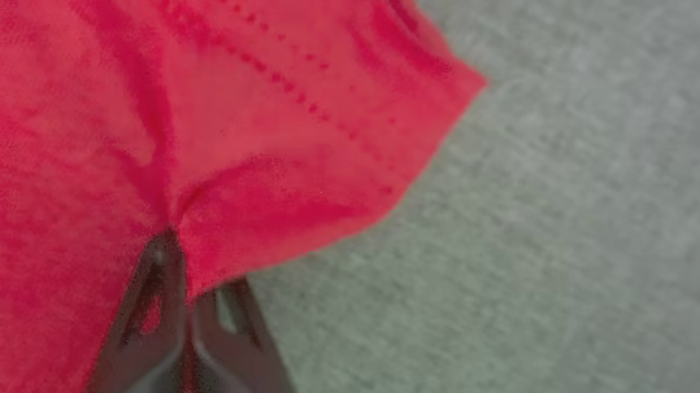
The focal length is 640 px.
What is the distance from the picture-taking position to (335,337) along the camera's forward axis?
0.317ft

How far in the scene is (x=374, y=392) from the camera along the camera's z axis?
0.099m

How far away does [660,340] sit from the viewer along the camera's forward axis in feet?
0.373

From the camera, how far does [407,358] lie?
101 millimetres

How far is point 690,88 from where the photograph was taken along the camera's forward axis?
0.354 feet
